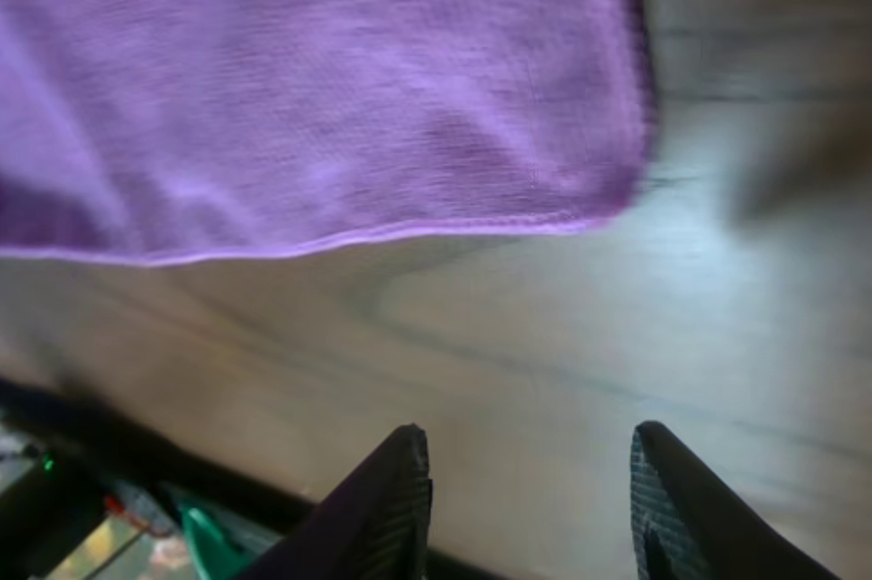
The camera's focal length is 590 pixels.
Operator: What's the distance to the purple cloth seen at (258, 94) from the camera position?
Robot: ~5.3 in.
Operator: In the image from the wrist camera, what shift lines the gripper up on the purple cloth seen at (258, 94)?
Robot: Left by 2.4 in / up by 1.9 in.
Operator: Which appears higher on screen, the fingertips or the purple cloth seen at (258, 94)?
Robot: The purple cloth seen at (258, 94).
